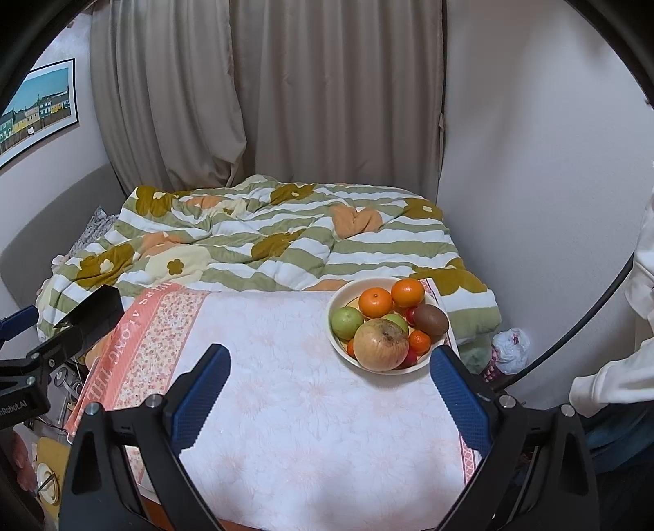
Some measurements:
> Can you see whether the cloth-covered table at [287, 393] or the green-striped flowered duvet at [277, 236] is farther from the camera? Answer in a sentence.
Measured from the camera, the farther of the cloth-covered table at [287, 393] and the green-striped flowered duvet at [277, 236] is the green-striped flowered duvet.
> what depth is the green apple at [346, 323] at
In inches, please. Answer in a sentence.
The green apple at [346, 323] appears at a camera distance of 14.8 inches.
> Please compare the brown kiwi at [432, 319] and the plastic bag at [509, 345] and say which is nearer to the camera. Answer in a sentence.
The brown kiwi at [432, 319] and the plastic bag at [509, 345] differ in depth, and the closer of them is the brown kiwi.
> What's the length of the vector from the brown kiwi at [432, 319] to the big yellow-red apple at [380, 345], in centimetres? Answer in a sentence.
The direct distance between the brown kiwi at [432, 319] and the big yellow-red apple at [380, 345] works out to 11.8 centimetres.
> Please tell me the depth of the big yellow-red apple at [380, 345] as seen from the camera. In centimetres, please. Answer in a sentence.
The camera sees the big yellow-red apple at [380, 345] at a depth of 29.4 centimetres.
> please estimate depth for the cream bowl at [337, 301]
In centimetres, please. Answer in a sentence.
Relative to the camera, the cream bowl at [337, 301] sits at a depth of 43.4 centimetres.
